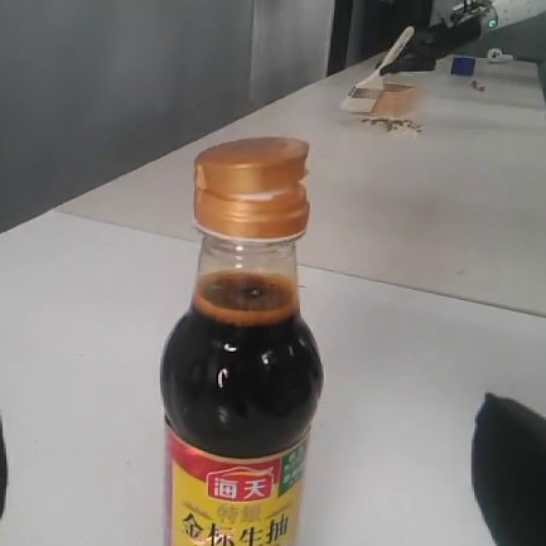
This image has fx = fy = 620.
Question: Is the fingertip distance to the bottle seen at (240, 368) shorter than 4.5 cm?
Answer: Nope.

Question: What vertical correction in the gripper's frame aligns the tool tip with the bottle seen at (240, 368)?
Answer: 3.7 cm down.

